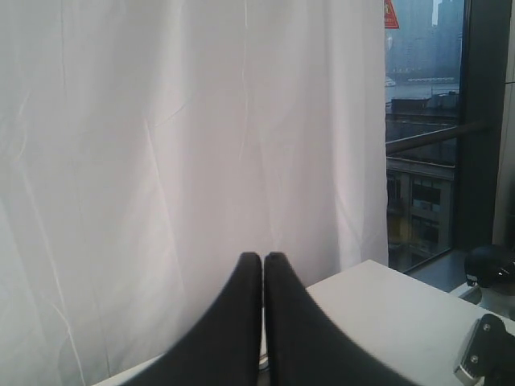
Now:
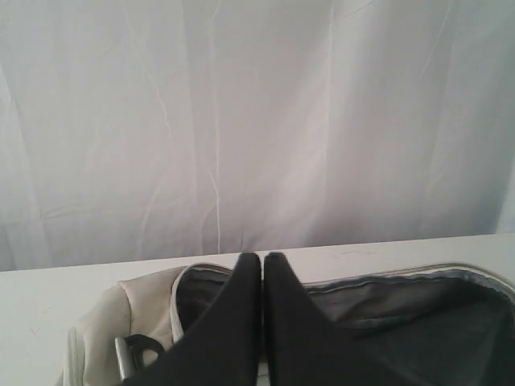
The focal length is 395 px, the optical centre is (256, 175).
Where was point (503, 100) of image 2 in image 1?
[310, 164]
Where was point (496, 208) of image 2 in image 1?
[334, 250]
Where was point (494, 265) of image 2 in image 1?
[339, 307]
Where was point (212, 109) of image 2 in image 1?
[40, 240]
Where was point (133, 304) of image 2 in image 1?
out of view
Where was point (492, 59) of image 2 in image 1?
[292, 134]
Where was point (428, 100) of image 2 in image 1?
[252, 178]
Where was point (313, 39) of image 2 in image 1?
[133, 150]
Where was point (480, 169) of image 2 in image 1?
[311, 222]
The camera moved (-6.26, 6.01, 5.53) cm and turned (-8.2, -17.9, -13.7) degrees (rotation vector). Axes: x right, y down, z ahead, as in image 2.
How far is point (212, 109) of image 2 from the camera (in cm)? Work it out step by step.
Match in image 1: (40, 240)
Lens distortion: small
Without the rotation = (40, 240) rotated by (8.2, 17.9, 13.7) degrees = (179, 146)
Parallax in y = 146 − 109 = 37 px
Pixels from centre = 146 − 175 = -29 px
Depth = (focal length × move down − pixels from centre × move ahead) ÷ parallax = (395 × 6.01 − (-29) × 5.53) ÷ 37 = (2373.95 − (-160.37)) ÷ 37 = 2534.32 ÷ 37 = 68.5 cm
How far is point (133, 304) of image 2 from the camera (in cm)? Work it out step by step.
Match in image 1: out of view, so can't triangulate
Depth by eye ≈ 32.4 cm
